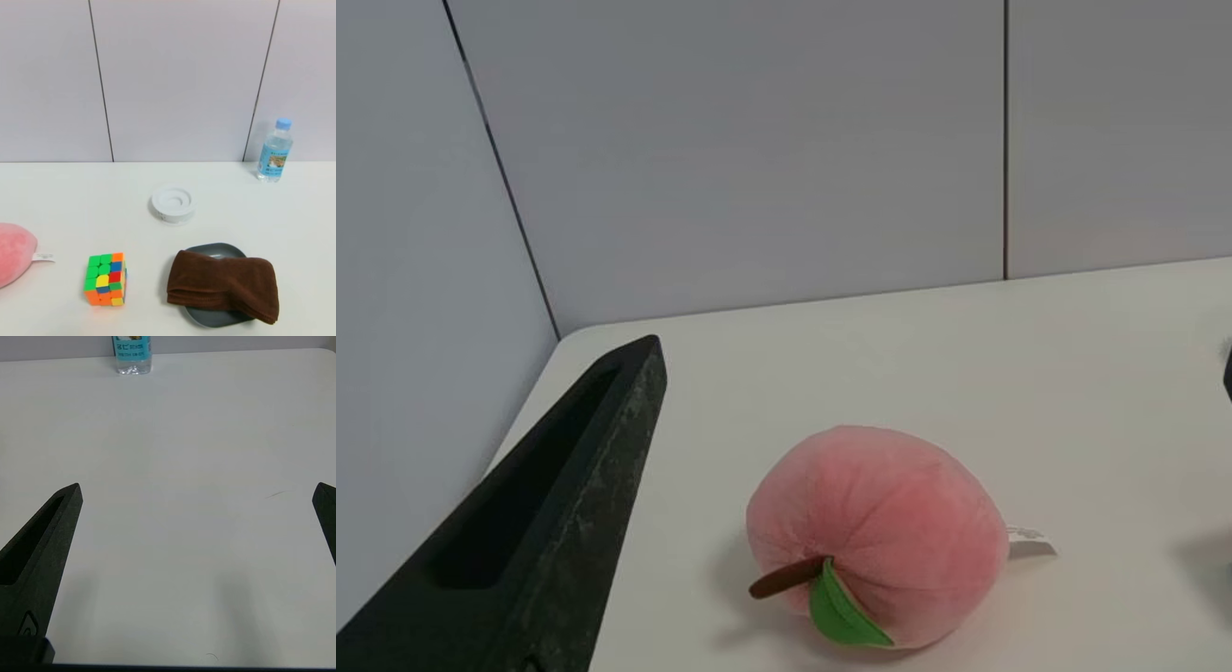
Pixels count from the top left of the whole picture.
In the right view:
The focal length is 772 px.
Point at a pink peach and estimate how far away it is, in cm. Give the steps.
Location: (876, 535)
Edges: (779, 460), (963, 625)
Span in pixels = √((963 − 779)² + (625 − 460)²) = 247 px
Physical span ≈ 11.0 cm
Distance from the camera = focal length × physical span ÷ span in pixels = 772 × 11.0 ÷ 247 = 34.4 cm
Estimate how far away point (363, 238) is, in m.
0.423
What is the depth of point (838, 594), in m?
0.318
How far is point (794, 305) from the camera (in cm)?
69.5
